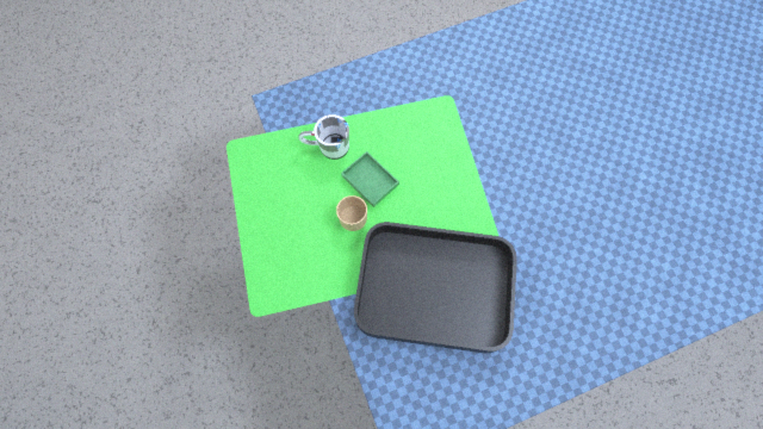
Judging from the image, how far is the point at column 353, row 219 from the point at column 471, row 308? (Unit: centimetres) Approximately 30.4 cm.
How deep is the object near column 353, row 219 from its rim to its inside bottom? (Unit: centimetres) Approximately 4.7 cm.
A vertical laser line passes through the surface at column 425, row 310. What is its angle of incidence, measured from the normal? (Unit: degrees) Approximately 0 deg.
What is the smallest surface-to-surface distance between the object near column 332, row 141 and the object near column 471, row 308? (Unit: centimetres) Approximately 18.6 cm.
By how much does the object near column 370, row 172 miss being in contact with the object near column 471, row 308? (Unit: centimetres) Approximately 5.4 cm.
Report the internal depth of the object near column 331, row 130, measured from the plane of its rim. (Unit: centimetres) Approximately 7.2 cm.
